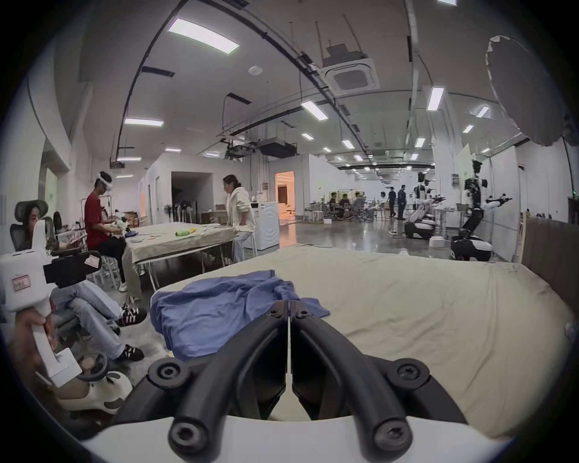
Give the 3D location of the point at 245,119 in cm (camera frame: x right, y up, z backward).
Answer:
(-213.2, 539.5, -695.1)

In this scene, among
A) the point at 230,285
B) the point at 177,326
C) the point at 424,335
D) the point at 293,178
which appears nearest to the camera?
the point at 424,335

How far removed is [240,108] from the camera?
20.087ft

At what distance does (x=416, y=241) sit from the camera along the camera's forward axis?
3.158m

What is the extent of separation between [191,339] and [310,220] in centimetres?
692.9

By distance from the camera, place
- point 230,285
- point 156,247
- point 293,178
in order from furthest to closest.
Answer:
point 293,178
point 156,247
point 230,285

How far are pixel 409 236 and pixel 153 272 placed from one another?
15.490 ft

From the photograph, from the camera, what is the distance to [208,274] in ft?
2.700

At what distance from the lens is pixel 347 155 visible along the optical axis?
7928 millimetres

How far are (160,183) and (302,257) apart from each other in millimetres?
6398

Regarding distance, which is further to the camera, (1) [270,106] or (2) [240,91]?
(1) [270,106]

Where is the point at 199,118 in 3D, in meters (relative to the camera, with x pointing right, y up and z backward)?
(-4.217, 5.350, -6.176)

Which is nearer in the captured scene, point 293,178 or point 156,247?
point 156,247

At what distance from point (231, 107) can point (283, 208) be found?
17.974 ft

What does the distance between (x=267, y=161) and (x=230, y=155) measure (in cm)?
196.0

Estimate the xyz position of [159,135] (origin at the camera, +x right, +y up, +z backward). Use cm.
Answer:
(-698.9, 521.9, -652.3)

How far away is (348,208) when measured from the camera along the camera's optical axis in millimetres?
7102

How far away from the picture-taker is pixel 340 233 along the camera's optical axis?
453.4 cm

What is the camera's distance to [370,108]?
578.6 cm

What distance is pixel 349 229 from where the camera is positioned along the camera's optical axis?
5.115 metres

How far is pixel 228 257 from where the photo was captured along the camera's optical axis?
6.116 ft

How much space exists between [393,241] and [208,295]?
381.9 centimetres
